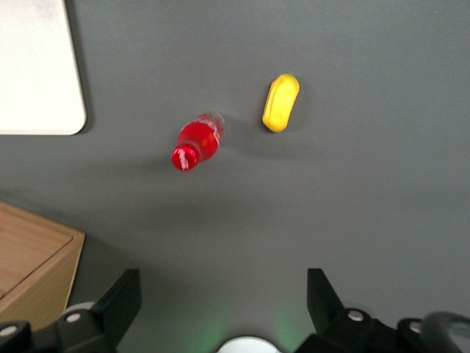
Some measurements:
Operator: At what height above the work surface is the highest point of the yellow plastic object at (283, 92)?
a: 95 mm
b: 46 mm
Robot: b
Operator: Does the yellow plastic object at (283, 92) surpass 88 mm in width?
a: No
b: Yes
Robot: a
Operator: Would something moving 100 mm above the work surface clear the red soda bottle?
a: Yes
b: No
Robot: b
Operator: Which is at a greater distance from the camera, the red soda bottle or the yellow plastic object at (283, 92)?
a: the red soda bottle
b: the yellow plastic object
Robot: b
